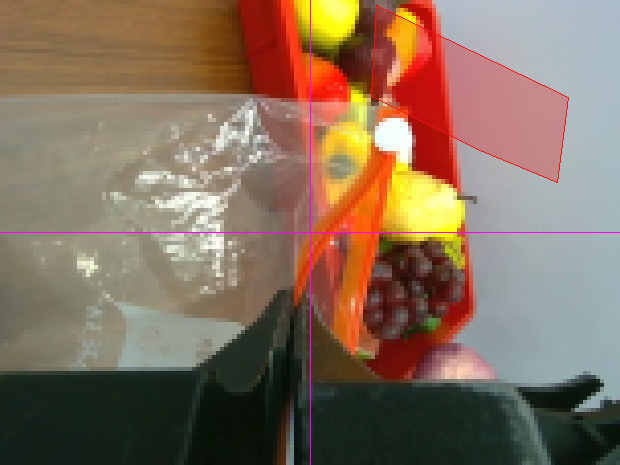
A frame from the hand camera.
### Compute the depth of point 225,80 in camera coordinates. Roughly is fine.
About 35 cm

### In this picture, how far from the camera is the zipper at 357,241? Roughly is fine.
About 16 cm

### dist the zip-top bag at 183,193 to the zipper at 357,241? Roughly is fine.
About 21 cm

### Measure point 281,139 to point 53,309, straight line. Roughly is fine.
About 22 cm

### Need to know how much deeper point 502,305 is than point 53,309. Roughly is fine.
About 37 cm

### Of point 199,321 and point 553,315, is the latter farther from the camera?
Yes

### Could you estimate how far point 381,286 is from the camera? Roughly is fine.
About 33 cm

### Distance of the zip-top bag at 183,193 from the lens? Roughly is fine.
About 31 cm

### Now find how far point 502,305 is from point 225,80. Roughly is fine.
About 54 cm

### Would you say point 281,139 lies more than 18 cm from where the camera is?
Yes

